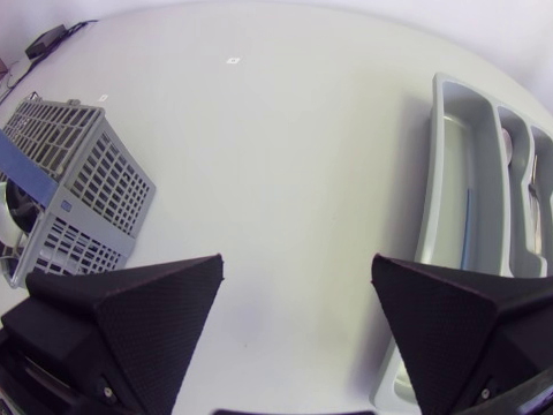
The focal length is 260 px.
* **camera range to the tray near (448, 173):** 0.249 meters
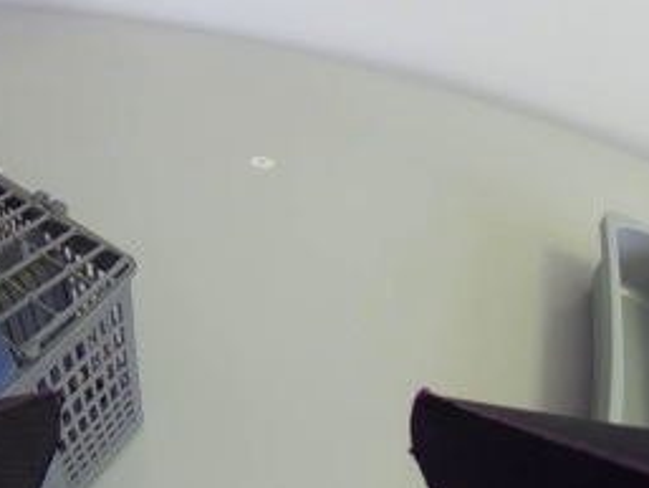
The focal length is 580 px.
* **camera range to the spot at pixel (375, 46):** 0.687 meters
